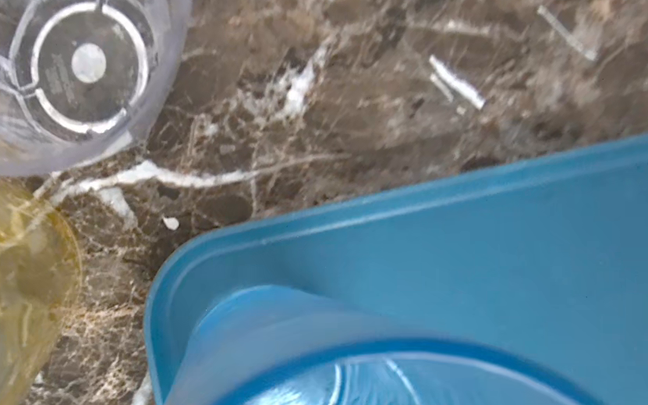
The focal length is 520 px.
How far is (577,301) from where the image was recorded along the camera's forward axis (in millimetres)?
232

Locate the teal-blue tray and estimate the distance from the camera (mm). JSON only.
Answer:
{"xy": [642, 214], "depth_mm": 237}

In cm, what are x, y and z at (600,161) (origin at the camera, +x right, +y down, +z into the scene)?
(9.4, -1.2, 23.2)

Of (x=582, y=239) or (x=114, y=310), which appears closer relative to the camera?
(x=114, y=310)

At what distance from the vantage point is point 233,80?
208 millimetres

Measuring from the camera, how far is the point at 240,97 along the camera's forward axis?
0.685 feet

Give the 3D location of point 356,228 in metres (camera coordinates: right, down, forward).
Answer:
(0.010, 0.010, 0.213)

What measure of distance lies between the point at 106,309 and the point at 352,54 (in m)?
0.134

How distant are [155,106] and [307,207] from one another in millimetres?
70

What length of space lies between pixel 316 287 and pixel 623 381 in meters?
0.121

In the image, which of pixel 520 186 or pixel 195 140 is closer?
pixel 195 140

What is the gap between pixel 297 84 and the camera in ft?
0.702

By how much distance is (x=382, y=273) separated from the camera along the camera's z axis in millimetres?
215

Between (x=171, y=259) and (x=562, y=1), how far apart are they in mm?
170

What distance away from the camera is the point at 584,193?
0.762ft

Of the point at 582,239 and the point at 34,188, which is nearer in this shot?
the point at 34,188

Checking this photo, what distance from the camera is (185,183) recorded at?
0.204 meters

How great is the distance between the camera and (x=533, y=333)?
229 mm
